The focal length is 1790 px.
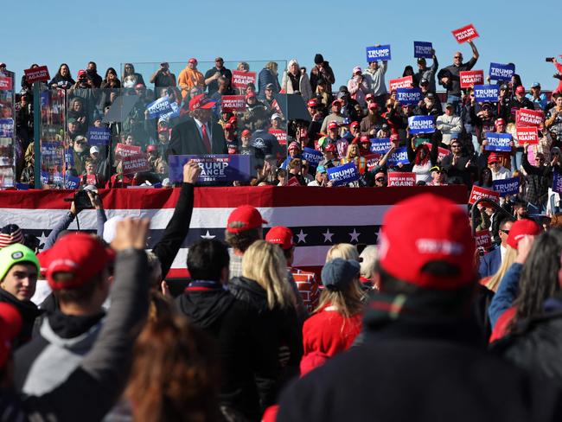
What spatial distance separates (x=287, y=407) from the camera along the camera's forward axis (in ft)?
14.2

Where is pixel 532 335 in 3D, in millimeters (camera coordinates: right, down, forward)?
(804, 397, 5727)

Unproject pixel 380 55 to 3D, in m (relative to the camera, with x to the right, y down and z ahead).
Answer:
(2.33, -3.62, 41.69)

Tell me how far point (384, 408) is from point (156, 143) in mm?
17049

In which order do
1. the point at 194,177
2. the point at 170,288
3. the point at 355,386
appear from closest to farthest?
the point at 355,386
the point at 194,177
the point at 170,288

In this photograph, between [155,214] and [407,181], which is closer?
[155,214]

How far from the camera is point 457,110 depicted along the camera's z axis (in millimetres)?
39156

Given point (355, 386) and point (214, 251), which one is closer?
point (355, 386)

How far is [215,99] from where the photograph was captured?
20.9 meters

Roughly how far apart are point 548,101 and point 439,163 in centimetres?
1462

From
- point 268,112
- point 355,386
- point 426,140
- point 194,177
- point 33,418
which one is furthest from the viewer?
point 426,140

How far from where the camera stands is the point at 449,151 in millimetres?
32875

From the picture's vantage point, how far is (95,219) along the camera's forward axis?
64.3 ft

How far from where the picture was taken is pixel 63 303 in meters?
5.98

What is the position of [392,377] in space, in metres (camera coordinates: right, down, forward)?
(0.26, 0.39, 4.17)

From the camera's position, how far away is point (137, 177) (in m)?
20.9

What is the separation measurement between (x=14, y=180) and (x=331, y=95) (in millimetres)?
17362

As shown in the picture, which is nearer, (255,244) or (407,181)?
(255,244)

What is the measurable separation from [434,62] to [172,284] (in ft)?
80.9

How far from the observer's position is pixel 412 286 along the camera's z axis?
4.38 m

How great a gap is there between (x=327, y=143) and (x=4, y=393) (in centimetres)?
2799

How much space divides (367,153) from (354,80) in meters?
10.1

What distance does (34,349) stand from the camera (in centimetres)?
582
